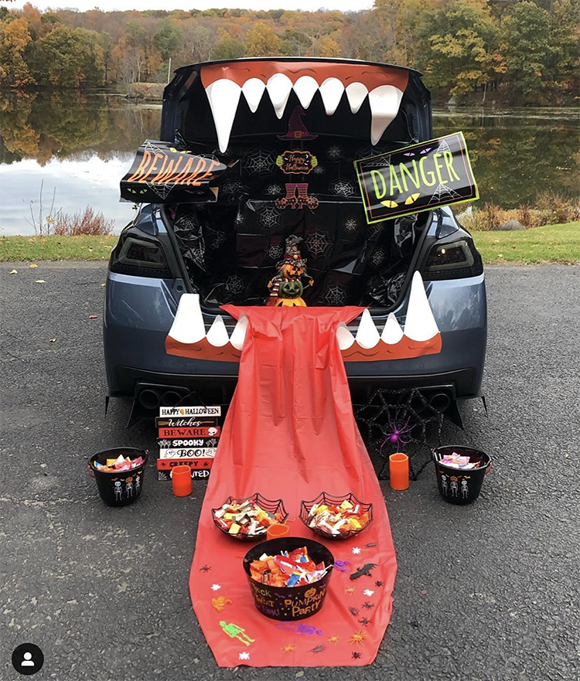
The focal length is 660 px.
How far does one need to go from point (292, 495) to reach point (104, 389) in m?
1.81

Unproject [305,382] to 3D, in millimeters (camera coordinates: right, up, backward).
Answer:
(73, -201, -3154)

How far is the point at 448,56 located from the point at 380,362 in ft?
179

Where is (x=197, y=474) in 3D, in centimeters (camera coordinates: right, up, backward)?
(-45, -65, -316)

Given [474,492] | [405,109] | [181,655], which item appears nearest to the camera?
[181,655]

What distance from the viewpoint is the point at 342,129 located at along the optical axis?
13.5ft

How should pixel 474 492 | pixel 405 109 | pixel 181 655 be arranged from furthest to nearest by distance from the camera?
pixel 405 109 → pixel 474 492 → pixel 181 655

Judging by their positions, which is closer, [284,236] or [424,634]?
[424,634]

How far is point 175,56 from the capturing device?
182 feet

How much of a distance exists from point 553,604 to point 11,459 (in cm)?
258

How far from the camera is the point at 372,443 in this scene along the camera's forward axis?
3.52 meters

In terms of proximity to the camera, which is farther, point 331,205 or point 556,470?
point 331,205

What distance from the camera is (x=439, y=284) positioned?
3.13 metres

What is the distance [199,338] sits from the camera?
3072mm

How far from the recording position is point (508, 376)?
14.7 ft

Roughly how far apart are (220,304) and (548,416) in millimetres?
2037

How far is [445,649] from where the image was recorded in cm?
204

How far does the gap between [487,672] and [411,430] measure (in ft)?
5.71

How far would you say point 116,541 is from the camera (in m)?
2.64

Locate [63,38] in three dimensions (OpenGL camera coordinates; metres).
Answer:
(-17.66, 23.61, -51.22)

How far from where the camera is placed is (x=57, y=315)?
584 centimetres

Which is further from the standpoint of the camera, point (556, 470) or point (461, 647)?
point (556, 470)

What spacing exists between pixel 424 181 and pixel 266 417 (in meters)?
1.39
